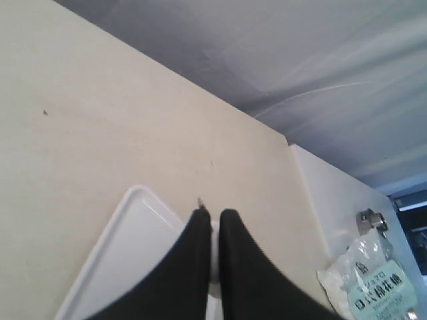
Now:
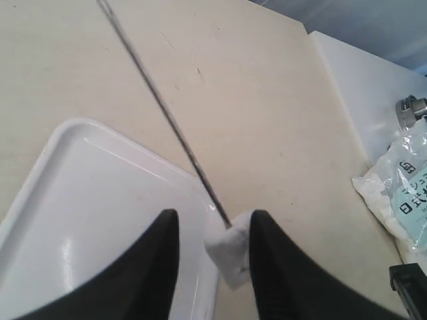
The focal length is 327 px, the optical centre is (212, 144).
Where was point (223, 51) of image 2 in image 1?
[230, 151]
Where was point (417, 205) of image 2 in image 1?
[369, 302]
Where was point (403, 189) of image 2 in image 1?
[358, 287]
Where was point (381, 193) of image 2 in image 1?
[340, 287]
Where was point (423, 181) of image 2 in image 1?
[374, 282]
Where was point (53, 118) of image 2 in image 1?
[124, 182]
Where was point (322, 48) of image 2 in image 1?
[300, 159]
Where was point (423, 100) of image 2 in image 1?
[378, 214]
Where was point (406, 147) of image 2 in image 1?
[361, 250]
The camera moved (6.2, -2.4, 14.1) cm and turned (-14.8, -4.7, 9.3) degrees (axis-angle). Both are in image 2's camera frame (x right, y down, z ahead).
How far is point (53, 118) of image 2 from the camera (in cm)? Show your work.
Match in image 1: (124, 182)
Lens distortion: small
Without the rotation = (124, 182) rotated by (14.8, 4.7, -9.3) degrees = (153, 109)
Parallax in x = 153 - 53 = 100 px
Pixels from centre = 153 - 212 = -59 px
Depth = (focal length · move right - pixels from centre · move ahead) / parallax = (327 · 6.2 - (-59) · 14.1) / 100 = (2027.4 - (-831.9)) / 100 = 2859.3 / 100 = 28.6 cm
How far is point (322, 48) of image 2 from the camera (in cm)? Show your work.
Match in image 1: (300, 159)
Lens distortion: small
Without the rotation = (300, 159) rotated by (14.8, 4.7, -9.3) degrees = (327, 55)
Parallax in y = 55 - 48 = 7 px, too small to triangulate
Depth ≈ 81.0 cm
